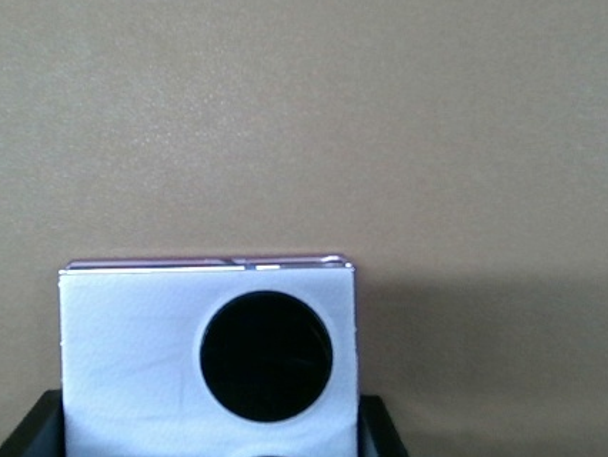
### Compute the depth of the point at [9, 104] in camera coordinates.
151 mm, roughly.

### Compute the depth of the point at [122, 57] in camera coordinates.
153 mm, roughly.

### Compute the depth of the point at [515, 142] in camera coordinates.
157 mm, roughly.

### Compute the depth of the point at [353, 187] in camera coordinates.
156 mm, roughly.

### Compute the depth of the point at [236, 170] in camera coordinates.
154 mm, roughly.

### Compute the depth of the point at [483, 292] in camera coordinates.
157 mm, roughly.

